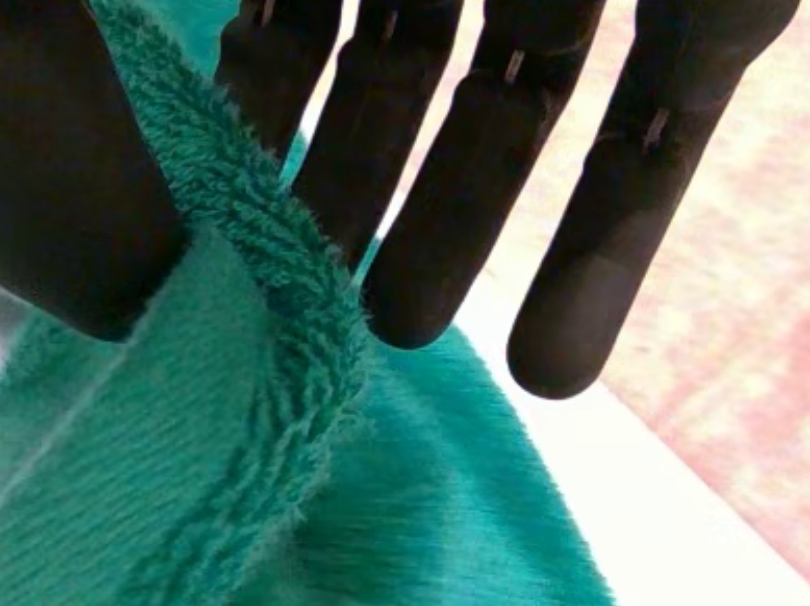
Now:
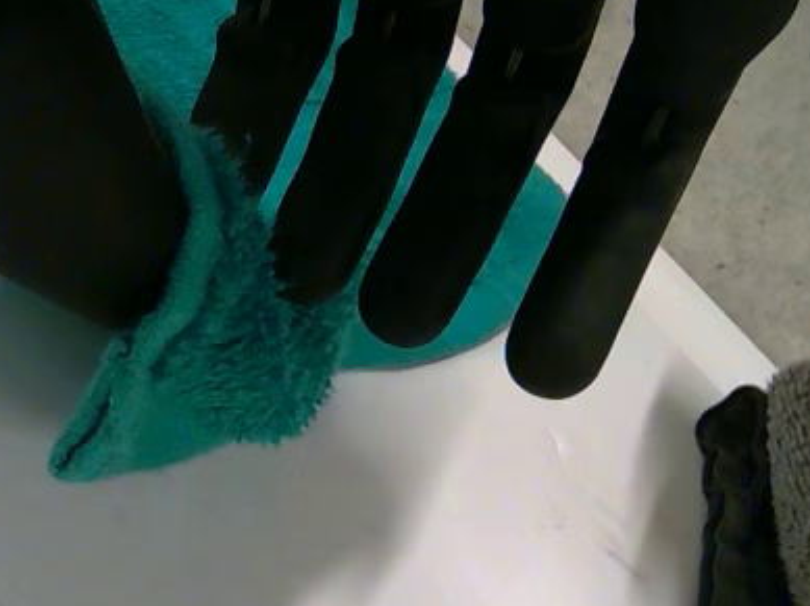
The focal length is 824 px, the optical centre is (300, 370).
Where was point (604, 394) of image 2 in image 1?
out of view
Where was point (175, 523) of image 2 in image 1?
out of view
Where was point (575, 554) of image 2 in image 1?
out of view
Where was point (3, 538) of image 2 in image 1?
out of view
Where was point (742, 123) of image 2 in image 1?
out of view
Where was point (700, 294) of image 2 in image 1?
out of view
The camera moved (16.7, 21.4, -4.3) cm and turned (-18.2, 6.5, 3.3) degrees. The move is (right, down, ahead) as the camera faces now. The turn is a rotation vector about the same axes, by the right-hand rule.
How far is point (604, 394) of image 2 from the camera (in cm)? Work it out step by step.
Match in image 1: out of view, so can't triangulate
Depth ≈ 29.5 cm
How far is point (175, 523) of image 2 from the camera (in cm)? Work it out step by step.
Match in image 1: out of view, so can't triangulate
Depth ≈ 13.9 cm
